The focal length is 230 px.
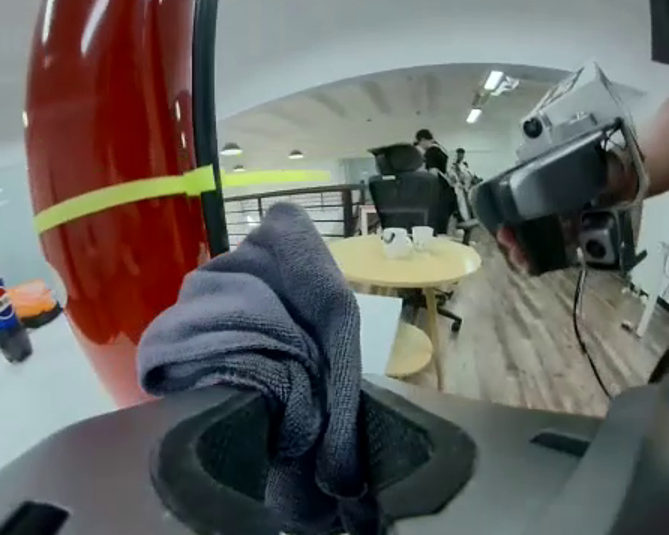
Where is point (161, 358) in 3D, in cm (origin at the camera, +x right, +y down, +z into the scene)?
(-6.9, 3.8, 7.3)

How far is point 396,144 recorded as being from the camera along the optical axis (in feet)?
3.58

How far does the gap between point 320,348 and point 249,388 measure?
0.03 m

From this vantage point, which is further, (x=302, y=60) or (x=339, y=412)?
(x=302, y=60)

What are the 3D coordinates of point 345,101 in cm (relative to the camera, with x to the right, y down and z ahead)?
(35.6, -412.5, 489.0)

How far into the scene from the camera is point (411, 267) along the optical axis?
2.259ft

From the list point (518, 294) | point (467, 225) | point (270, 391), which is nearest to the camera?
point (270, 391)

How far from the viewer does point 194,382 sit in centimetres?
7.5

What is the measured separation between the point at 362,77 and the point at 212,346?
2.97 m

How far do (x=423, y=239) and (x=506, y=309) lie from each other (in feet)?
5.80

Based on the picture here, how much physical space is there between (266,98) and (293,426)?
11.397ft

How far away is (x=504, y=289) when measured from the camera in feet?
7.37

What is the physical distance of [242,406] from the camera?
7.0 centimetres

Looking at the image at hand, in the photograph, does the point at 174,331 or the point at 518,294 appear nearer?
the point at 174,331

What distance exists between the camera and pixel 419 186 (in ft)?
3.74

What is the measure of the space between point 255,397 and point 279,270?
54 mm

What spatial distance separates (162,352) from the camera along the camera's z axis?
75 mm

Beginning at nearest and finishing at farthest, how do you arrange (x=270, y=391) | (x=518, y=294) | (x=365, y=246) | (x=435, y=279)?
(x=270, y=391) < (x=435, y=279) < (x=365, y=246) < (x=518, y=294)

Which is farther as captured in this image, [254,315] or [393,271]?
[393,271]

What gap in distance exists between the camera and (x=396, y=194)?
1267 millimetres

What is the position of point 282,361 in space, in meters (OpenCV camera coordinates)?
(-0.020, 0.038, 0.085)

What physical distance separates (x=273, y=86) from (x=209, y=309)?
3.40 metres

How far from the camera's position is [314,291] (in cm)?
9.7
